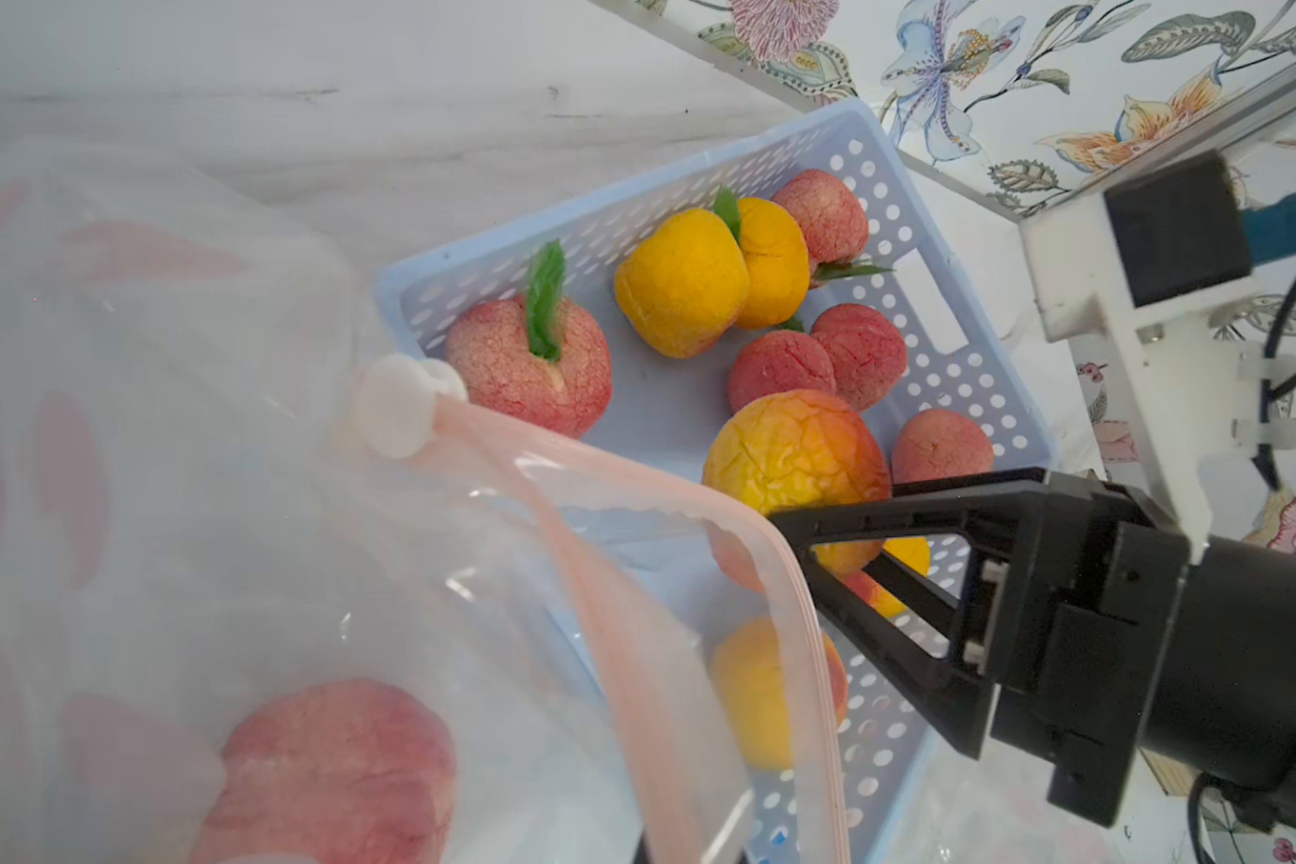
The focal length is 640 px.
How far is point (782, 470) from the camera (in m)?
0.198
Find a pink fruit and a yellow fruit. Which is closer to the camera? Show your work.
Pink fruit: at (865, 347), depth: about 36.1 cm
Yellow fruit: at (681, 279), depth: about 28.8 cm
Comparison: 28.8 < 36.1
Answer: yellow fruit
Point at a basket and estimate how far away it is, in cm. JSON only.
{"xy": [478, 271], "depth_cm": 21.4}
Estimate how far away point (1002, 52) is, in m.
0.554
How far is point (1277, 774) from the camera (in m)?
0.143
